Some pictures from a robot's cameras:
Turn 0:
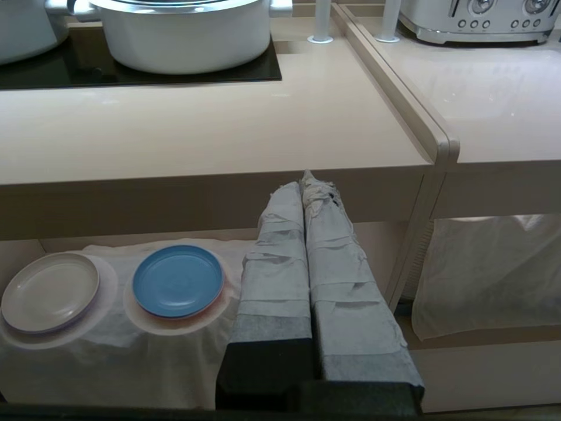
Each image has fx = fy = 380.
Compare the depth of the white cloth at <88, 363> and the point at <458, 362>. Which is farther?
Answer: the point at <458, 362>
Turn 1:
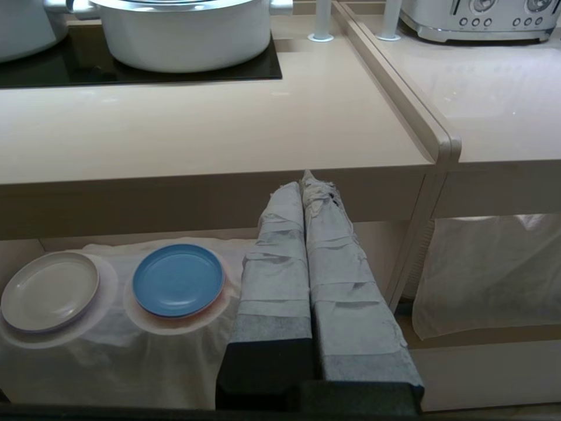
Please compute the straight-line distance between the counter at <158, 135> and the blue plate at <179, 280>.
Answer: 42.0 centimetres
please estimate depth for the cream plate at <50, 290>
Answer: 81.4 centimetres
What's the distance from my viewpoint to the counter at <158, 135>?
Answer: 51.9 centimetres
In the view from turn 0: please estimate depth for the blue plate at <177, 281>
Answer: 84.4 centimetres
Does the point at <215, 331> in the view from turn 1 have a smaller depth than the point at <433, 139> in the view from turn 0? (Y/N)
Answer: N
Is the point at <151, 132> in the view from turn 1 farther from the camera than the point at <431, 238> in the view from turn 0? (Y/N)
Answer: N
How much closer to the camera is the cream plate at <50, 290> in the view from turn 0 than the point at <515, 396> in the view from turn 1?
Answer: 22.0 centimetres
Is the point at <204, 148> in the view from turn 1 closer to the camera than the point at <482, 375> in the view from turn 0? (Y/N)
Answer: Y
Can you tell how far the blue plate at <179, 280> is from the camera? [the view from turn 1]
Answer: 84.0 centimetres
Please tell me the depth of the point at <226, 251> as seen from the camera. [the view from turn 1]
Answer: 92.2 centimetres
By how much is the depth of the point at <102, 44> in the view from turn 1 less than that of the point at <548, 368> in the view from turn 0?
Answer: 15.5 centimetres
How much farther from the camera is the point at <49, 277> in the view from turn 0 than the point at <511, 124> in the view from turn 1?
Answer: 28.1 centimetres
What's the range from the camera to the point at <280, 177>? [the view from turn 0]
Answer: 46.5 centimetres
